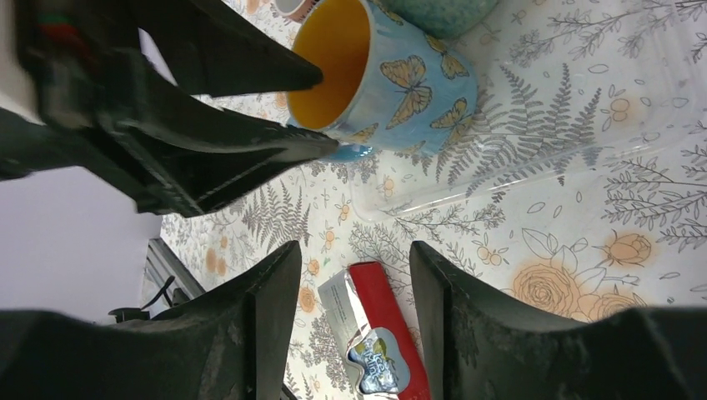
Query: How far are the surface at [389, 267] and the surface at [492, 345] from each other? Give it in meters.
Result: 0.268
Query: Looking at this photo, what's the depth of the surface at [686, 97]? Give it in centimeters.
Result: 19.0
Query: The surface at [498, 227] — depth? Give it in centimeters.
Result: 25.8
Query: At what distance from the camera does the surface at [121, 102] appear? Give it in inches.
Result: 3.8
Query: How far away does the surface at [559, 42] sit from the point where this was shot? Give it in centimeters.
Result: 23.4
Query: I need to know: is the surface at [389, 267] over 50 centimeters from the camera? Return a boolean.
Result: false
